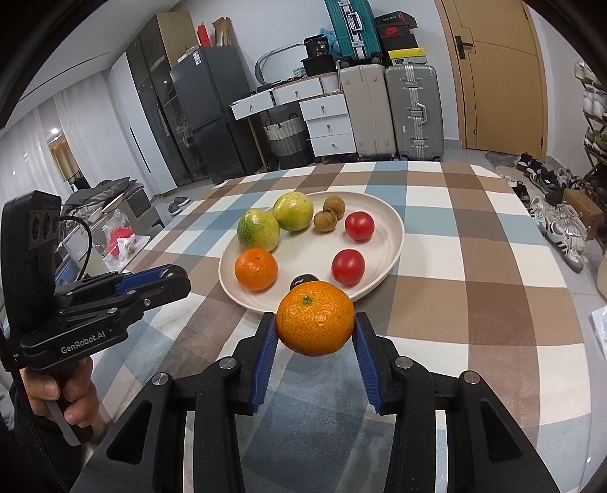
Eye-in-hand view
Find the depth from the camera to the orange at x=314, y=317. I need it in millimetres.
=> 107 millimetres
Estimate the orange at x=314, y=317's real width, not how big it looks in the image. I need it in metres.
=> 0.040 metres
